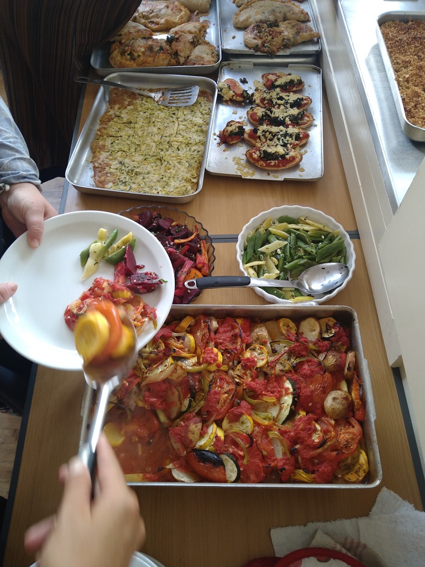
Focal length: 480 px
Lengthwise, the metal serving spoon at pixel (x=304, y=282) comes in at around 31.3cm.
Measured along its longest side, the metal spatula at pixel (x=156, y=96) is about 31.7cm.
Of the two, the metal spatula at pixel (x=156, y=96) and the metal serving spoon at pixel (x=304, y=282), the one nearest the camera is the metal serving spoon.
